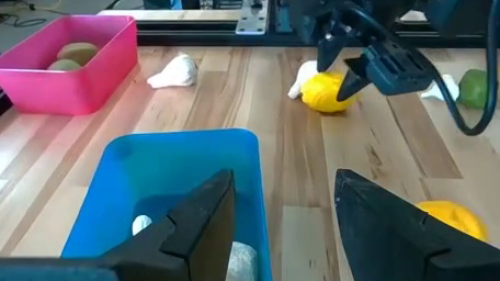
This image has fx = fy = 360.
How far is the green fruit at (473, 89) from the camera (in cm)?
43.4
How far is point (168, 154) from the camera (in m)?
0.31
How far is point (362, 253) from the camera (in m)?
0.09
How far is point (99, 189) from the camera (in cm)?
26.8
